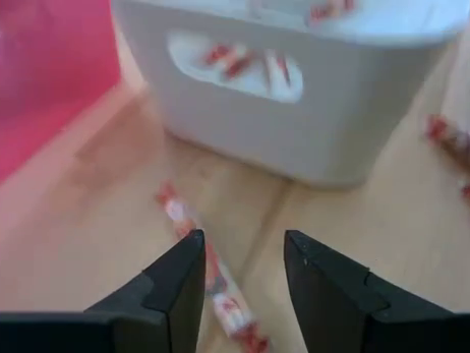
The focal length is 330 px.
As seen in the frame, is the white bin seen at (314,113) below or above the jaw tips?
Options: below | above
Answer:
above
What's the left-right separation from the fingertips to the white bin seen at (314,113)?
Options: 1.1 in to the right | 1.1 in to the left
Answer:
1.1 in to the right
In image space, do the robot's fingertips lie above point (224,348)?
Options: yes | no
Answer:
yes
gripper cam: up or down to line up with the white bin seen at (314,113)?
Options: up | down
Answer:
up
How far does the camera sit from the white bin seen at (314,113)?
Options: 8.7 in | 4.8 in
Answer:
4.8 in
